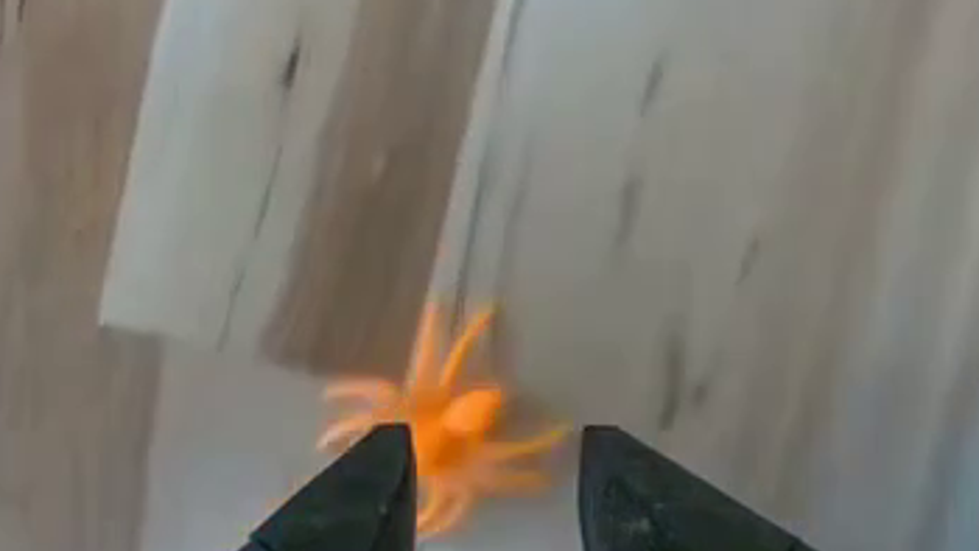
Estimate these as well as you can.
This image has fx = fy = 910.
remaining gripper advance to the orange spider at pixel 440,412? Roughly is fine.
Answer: 2 cm
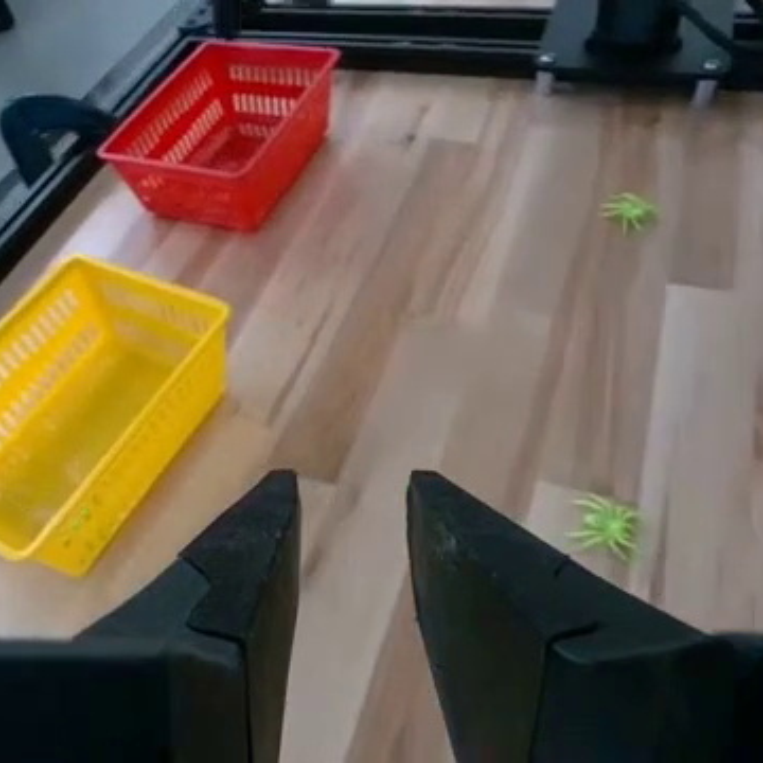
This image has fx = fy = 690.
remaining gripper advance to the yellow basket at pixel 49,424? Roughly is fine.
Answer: 25 cm
